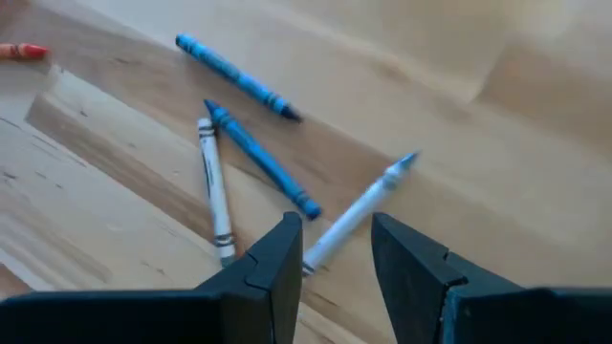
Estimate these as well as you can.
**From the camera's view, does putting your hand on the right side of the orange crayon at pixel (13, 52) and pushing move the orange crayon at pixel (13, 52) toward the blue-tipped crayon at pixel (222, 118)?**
no

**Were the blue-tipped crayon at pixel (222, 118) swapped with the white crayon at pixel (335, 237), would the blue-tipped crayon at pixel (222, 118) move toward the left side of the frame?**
no

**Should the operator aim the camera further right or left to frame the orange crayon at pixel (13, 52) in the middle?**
left

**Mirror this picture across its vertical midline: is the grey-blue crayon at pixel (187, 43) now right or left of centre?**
right

